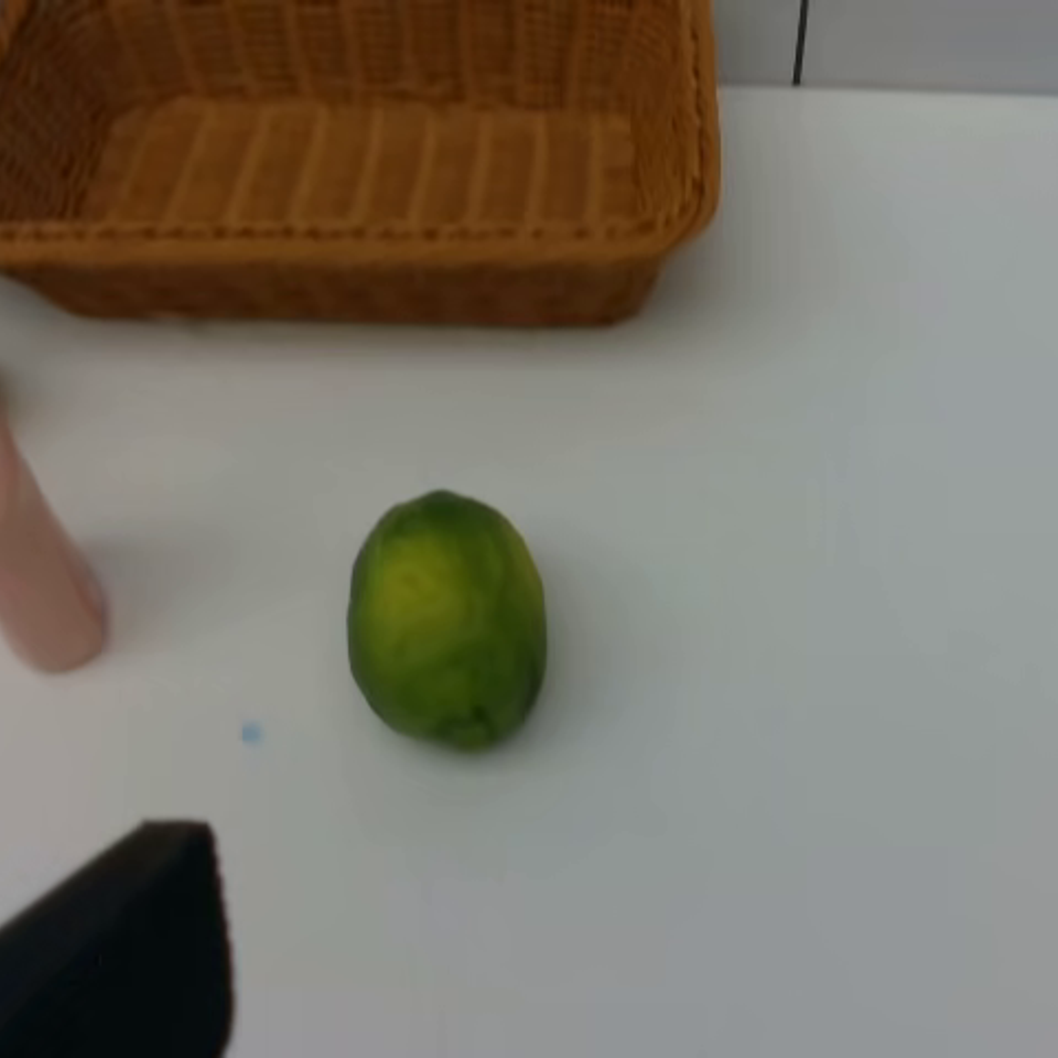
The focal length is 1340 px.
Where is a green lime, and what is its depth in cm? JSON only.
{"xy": [448, 622], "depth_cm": 37.2}
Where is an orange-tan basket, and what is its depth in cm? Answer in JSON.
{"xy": [256, 159], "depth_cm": 59.8}
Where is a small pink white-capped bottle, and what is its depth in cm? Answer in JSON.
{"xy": [20, 560], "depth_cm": 38.5}
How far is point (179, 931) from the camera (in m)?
0.109
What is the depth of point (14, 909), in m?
0.382
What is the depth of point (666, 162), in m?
0.542
